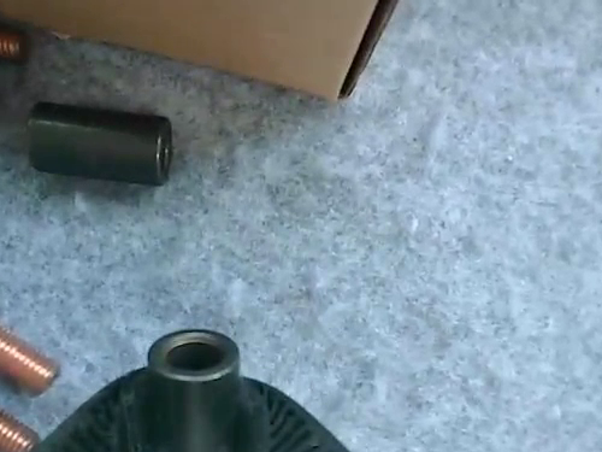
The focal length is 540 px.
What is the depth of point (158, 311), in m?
0.146
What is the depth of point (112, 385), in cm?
11.3
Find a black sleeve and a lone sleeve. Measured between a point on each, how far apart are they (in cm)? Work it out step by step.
Black sleeve: at (192, 435), depth ≈ 10.8 cm
Lone sleeve: at (100, 144), depth ≈ 13.8 cm
Gap across the image ≈ 7.1 cm
Depth gap = 13.8 - 10.8 = 3.0 cm
Distance = √(gap across the image² + depth gap²) = √(7.1² + 3.0²) = 7.7 cm
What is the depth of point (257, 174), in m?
0.151
